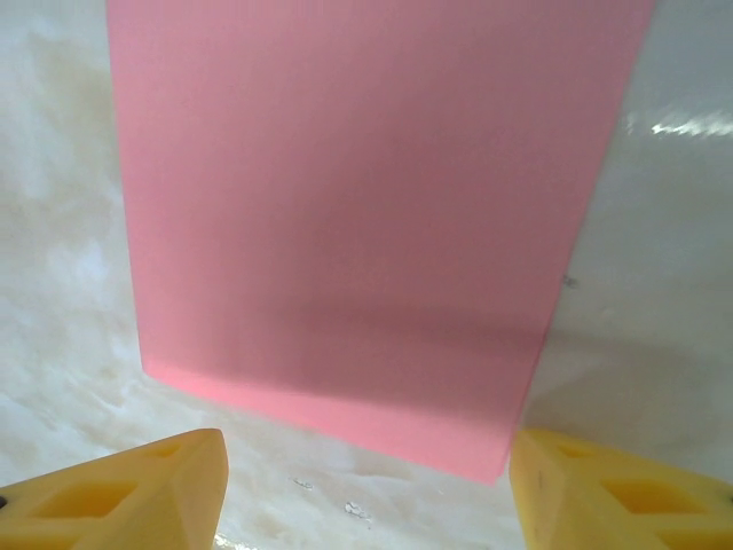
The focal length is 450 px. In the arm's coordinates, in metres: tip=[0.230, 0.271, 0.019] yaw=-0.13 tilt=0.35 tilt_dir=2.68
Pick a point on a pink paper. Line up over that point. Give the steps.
Pink paper: pixel (360, 177)
Spot straight below the gripper: (384, 420)
Offset right in the picture ≈ -0.005 m
Offset up in the picture ≈ 0.054 m
Picture right, in the arm's axes = (cos(yaw), sin(yaw)) = (cos(-0.13), sin(-0.13)) = (0.992, -0.130)
Picture up, in the arm's axes = (-sin(yaw), cos(yaw)) = (0.130, 0.992)
Move = offset right × picture right + offset up × picture up = -0.005 × (0.992, -0.130) + 0.054 × (0.130, 0.992) = (0.002, 0.054) m
Goal = tip + move = (0.230, 0.271) + (0.002, 0.054) = (0.232, 0.325) m
Distance to move = √(0.002² + 0.054²) = 0.054 m
Already lined up (within 0.02 m)? 0.054 ≥ 0.02, so no
